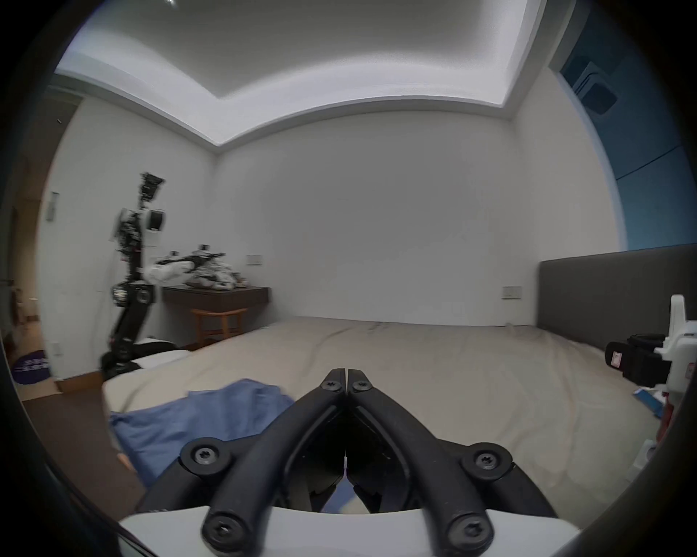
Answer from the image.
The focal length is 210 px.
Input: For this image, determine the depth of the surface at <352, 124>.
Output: 5.0 feet
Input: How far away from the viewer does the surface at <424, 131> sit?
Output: 4.6 feet
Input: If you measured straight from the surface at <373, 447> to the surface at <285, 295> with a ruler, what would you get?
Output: 5.8 feet
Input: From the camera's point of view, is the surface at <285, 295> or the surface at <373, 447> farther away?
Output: the surface at <285, 295>
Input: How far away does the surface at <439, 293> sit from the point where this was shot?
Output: 4.6 feet
